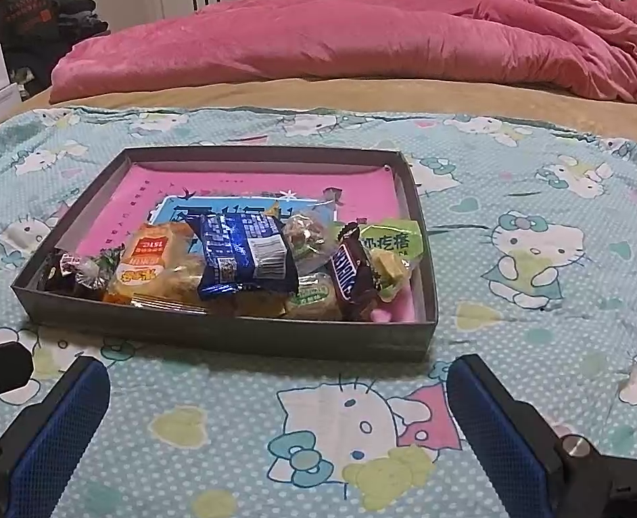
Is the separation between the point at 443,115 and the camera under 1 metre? Yes
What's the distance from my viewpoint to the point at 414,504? 0.179 metres
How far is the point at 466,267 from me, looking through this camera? 0.321 metres
